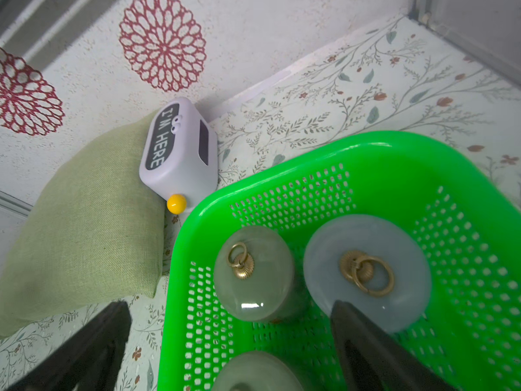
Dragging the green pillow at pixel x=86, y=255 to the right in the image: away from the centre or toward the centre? Toward the centre.
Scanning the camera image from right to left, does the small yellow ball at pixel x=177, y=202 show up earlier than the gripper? No.
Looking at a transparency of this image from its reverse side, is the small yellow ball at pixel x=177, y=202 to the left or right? Right.
